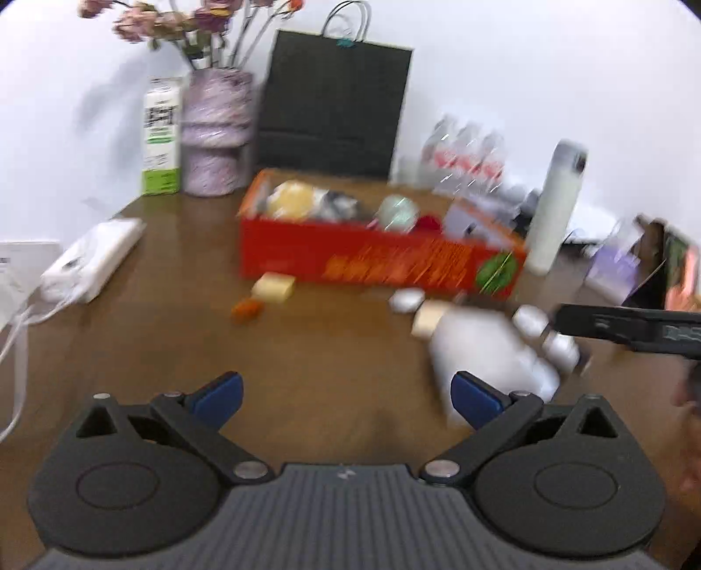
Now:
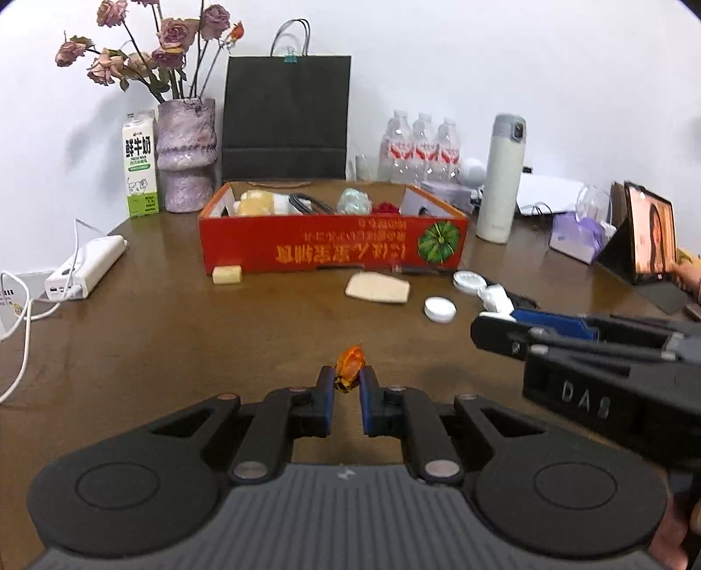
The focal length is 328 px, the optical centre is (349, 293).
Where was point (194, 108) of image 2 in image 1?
[231, 81]
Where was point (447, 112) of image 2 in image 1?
[497, 123]
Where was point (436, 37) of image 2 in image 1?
[494, 44]
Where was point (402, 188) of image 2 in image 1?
[446, 201]
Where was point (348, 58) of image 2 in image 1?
[409, 52]
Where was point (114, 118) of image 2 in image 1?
[135, 82]
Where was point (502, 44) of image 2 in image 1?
[556, 62]
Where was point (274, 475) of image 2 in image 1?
on the gripper
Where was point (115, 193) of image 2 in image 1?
[128, 166]
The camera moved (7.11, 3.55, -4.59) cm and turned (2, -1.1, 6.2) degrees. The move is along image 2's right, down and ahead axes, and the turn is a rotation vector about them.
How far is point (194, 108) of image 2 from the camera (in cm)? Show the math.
Match in image 1: (231, 81)
Lens distortion: too large to triangulate
Depth by eye: about 50.4 cm
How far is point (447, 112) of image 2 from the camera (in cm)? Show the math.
Match in image 1: (497, 123)
Lens distortion: too large to triangulate
Depth by eye: about 69.8 cm
